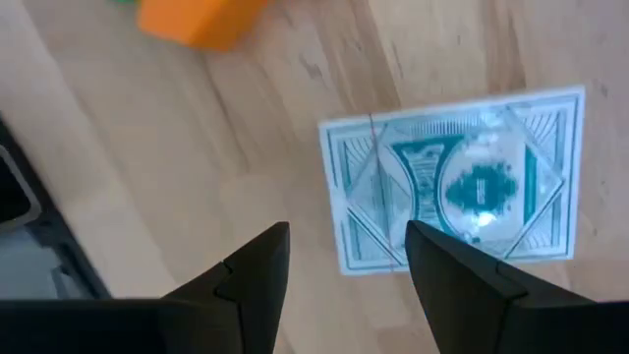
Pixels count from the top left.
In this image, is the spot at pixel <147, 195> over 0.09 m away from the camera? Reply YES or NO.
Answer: YES
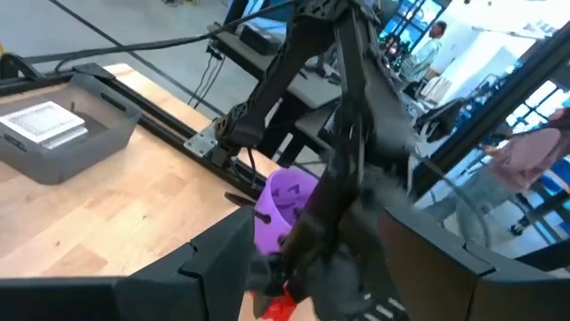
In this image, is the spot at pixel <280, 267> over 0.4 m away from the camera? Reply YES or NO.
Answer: NO
